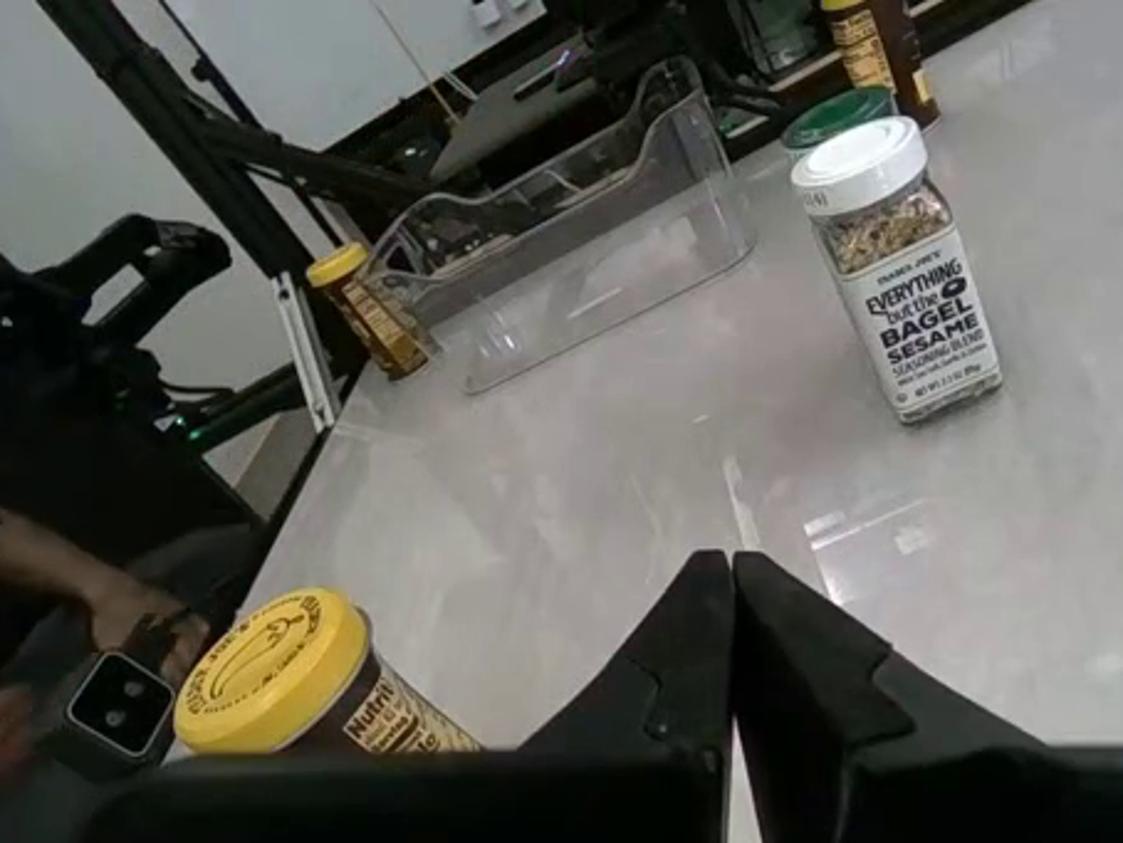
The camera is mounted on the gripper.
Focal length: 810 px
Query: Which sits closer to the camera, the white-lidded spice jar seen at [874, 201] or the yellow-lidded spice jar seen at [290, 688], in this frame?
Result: The yellow-lidded spice jar, I think.
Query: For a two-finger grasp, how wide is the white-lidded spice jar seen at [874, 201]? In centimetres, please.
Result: My estimate is 4.3 cm.
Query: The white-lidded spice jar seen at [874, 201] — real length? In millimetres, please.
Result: It's 106 mm long.
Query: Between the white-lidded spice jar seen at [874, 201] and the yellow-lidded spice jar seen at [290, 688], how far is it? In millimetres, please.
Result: Close to 220 mm.
